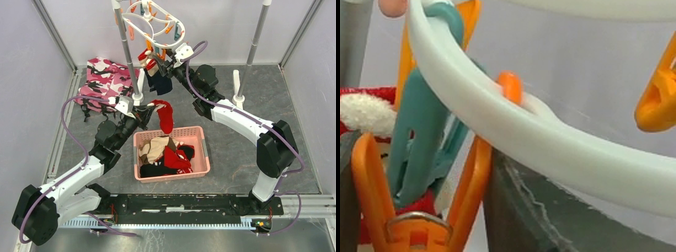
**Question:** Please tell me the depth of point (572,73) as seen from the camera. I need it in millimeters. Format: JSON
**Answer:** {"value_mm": 522}

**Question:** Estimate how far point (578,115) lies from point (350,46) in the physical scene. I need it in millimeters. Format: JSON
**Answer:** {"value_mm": 294}

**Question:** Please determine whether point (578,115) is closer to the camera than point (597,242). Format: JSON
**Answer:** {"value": false}

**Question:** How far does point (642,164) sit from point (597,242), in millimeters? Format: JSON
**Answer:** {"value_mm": 39}

